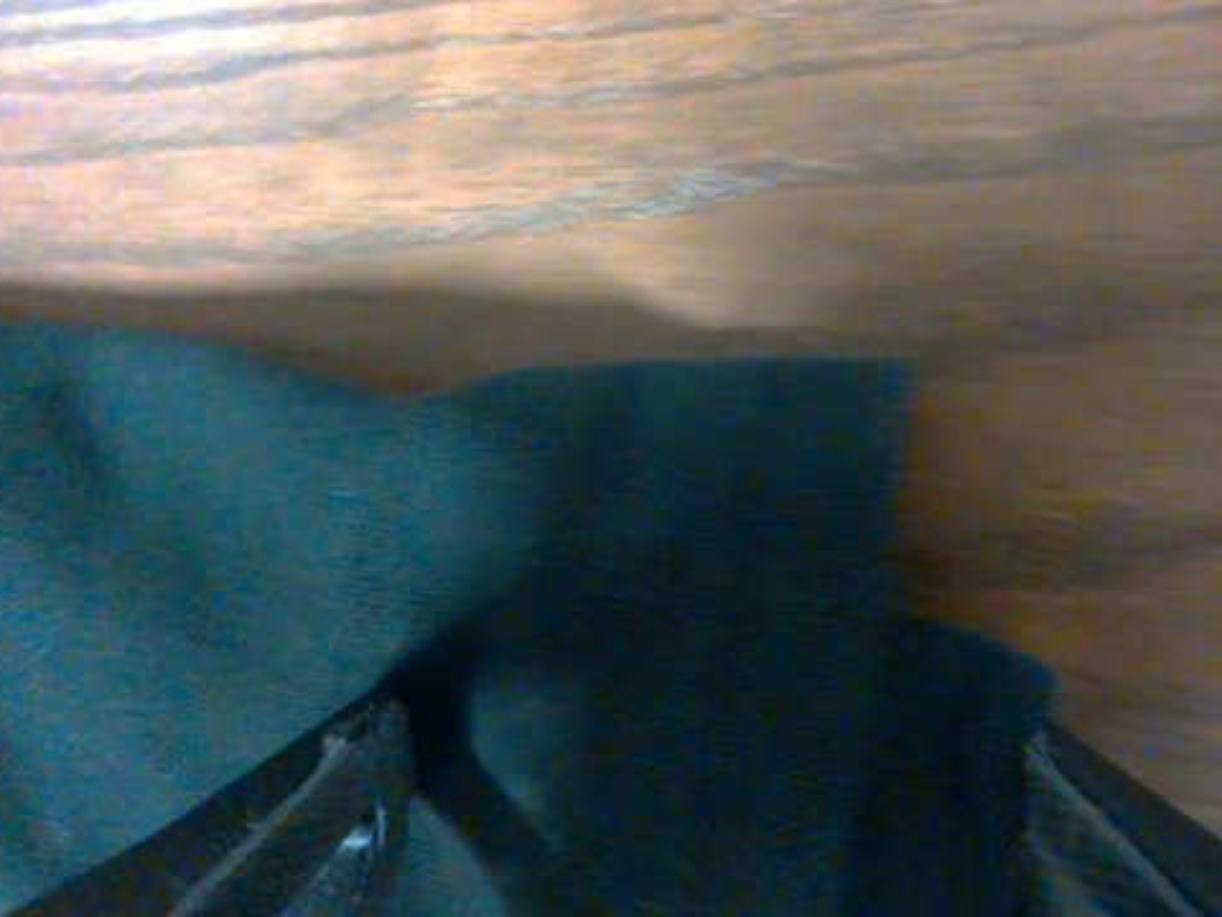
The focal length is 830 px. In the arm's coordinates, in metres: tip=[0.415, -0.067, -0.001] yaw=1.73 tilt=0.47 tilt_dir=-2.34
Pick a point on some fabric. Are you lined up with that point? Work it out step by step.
Fabric: at (194, 533)
Going straight down, the gripper lands at: (692, 748)
Error right in the picture ≈ -0.079 m
Error up in the picture ≈ 0.022 m
Picture right, in the arm's axes = (cos(yaw), sin(yaw)) = (cos(1.73), sin(1.73)) = (-0.159, 0.987)
Picture up, in the arm's axes = (-sin(yaw), cos(yaw)) = (-0.987, -0.159)
Move = error right · picture right + error up · picture up = -0.079 · (-0.159, 0.987) + 0.022 · (-0.987, -0.159) = (-0.009, -0.081) m
Target = tip + move = (0.415, -0.067) + (-0.009, -0.081) = (0.406, -0.148) m
Distance to move = √((-0.009)² + (-0.081)²) = 0.081 m
Lined up (within 0.02 m)? 0.081 ≥ 0.02, so no
